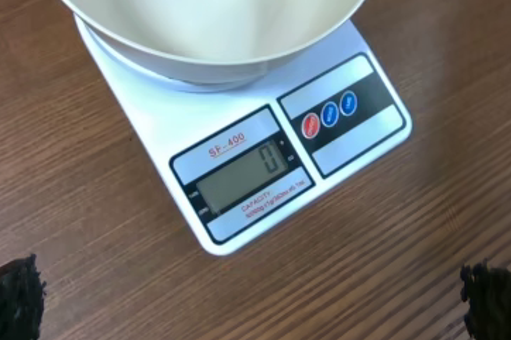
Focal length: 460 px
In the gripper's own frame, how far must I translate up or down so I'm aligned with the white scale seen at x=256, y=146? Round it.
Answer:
Move 6 centimetres down.
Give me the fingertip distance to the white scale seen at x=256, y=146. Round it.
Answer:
17 centimetres, roughly.
